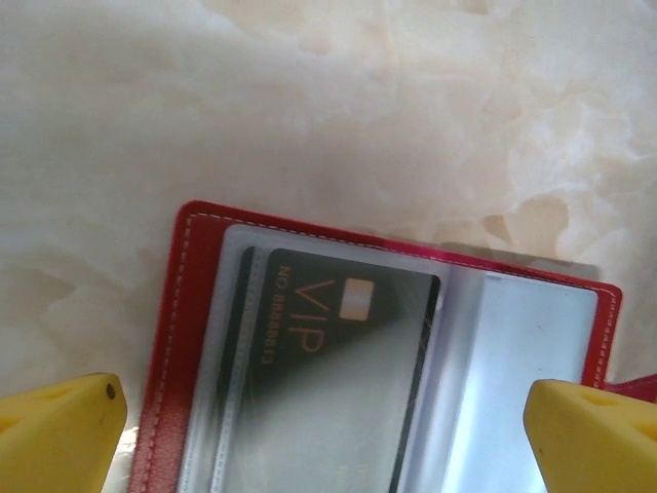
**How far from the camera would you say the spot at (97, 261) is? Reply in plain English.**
It's roughly 3.8 inches from the lens.

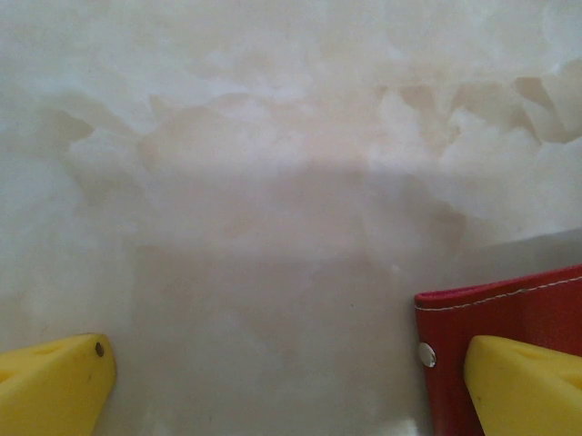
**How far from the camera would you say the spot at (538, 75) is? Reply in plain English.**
It's roughly 4.2 inches from the lens.

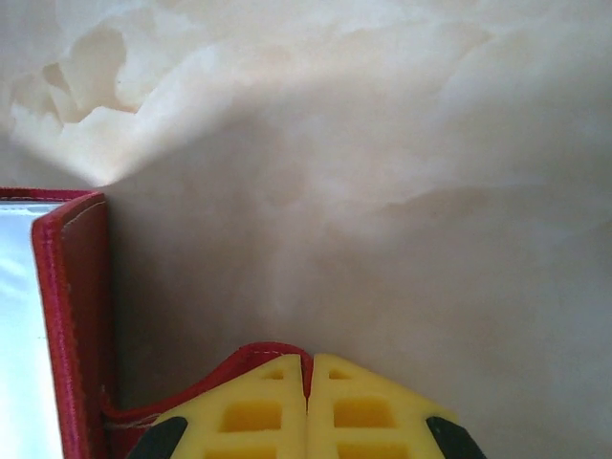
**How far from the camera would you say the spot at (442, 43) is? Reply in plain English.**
It's roughly 3.0 inches from the lens.

